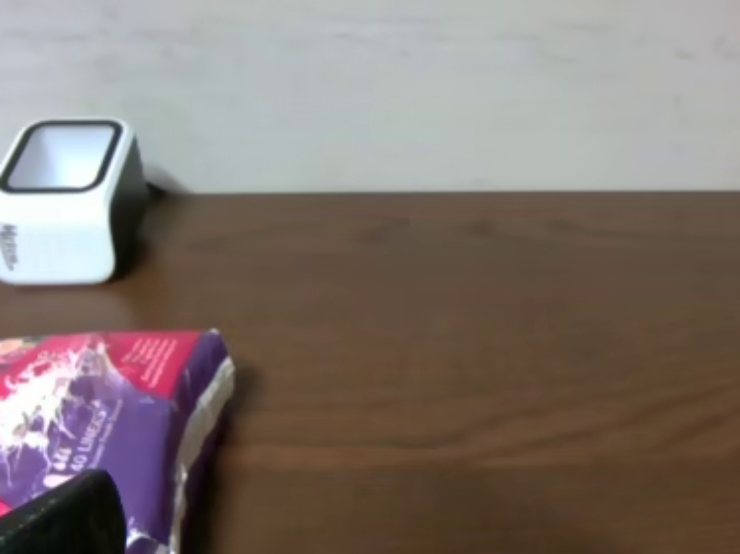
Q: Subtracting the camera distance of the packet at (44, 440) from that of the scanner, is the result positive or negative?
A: positive
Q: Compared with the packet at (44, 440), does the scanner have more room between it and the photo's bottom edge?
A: yes
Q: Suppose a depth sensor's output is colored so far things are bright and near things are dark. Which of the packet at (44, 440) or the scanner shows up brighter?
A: the scanner
